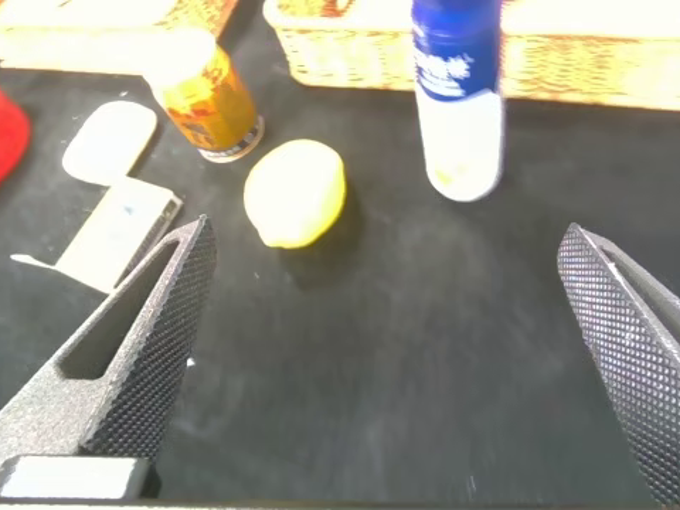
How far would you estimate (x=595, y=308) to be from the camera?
0.361ft

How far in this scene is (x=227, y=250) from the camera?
0.372m

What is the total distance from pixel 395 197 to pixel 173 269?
259mm

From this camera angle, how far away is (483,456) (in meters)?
0.259

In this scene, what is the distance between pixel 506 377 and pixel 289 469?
0.146m

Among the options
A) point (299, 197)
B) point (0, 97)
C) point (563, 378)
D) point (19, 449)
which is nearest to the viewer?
point (19, 449)

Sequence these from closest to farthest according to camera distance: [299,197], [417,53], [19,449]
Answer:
[19,449], [417,53], [299,197]

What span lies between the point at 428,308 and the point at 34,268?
35.4 centimetres

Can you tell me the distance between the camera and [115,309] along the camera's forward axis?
9.7 cm

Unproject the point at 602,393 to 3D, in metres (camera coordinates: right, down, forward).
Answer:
(0.150, 0.079, 0.256)

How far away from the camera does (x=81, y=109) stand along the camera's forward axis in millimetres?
508

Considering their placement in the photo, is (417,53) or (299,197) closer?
(417,53)

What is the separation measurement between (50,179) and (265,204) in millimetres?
281

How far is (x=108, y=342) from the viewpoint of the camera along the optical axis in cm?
9.4

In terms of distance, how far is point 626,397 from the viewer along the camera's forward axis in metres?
0.096

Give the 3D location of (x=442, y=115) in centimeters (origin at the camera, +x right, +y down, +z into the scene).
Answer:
(5.9, -8.0, 26.2)

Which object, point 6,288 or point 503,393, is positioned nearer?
point 503,393

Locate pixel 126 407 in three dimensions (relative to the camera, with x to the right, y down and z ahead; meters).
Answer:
(-0.039, 0.028, 0.084)

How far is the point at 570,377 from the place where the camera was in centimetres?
26.4

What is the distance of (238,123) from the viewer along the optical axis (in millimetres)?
391

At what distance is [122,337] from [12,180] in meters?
0.494

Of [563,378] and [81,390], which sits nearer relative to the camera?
[81,390]

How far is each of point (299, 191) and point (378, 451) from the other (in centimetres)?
17.7
